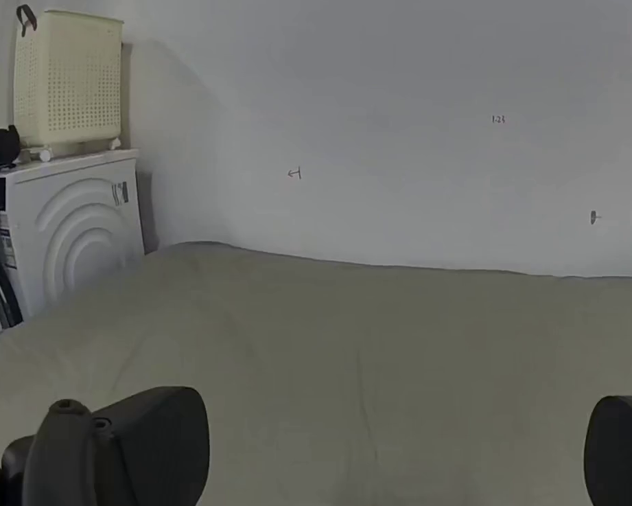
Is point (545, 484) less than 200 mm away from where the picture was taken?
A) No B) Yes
A
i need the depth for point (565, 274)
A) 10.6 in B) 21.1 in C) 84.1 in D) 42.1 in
D
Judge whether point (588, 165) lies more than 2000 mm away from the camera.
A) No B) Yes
A
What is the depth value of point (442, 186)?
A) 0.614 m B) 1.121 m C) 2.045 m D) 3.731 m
B
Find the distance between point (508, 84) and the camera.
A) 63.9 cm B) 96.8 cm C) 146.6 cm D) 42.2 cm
B
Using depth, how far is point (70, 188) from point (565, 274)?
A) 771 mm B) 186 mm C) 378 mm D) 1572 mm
D
